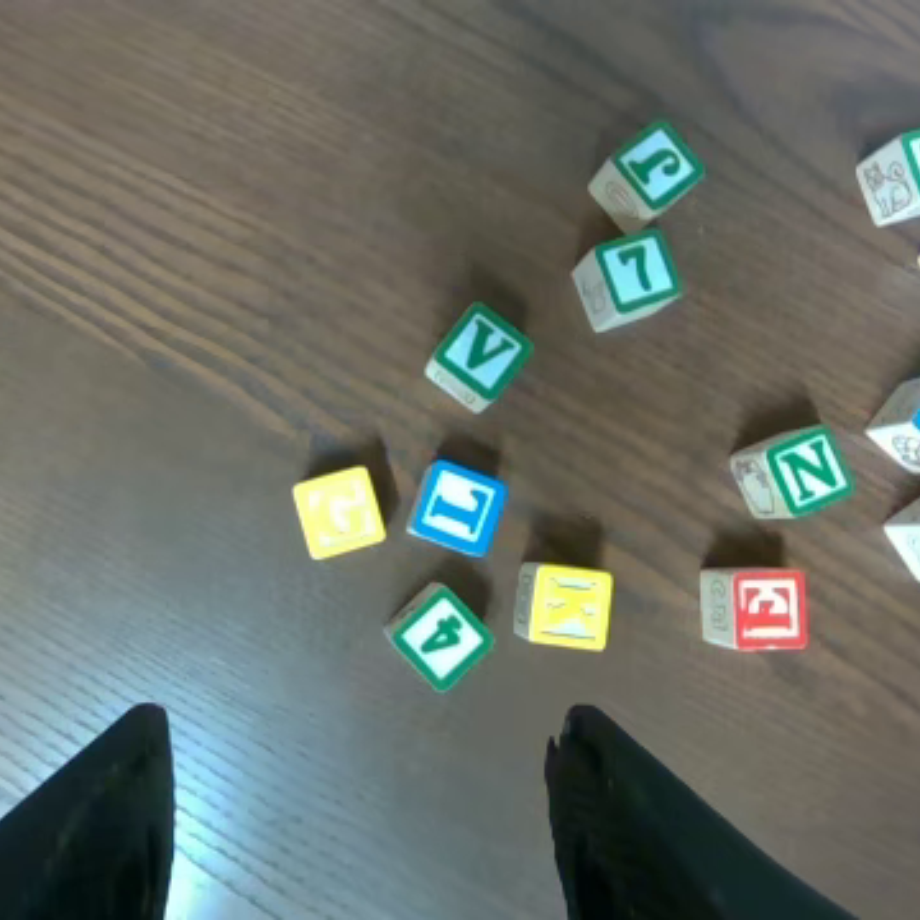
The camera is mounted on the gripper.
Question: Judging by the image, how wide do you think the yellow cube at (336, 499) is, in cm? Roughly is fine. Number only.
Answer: 3

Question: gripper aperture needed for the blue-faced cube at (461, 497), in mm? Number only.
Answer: 31

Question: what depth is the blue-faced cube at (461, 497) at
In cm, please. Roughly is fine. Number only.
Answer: 32

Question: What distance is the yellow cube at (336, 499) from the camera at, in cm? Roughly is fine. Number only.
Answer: 32

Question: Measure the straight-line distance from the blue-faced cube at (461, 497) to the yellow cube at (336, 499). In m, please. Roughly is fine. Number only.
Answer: 0.05

